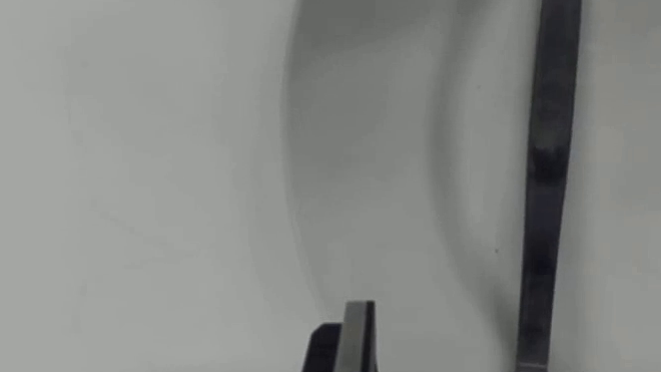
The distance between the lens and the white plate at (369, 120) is twenty centimetres.
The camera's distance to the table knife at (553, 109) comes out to nineteen centimetres.
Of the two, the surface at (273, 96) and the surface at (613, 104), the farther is the surface at (273, 96).
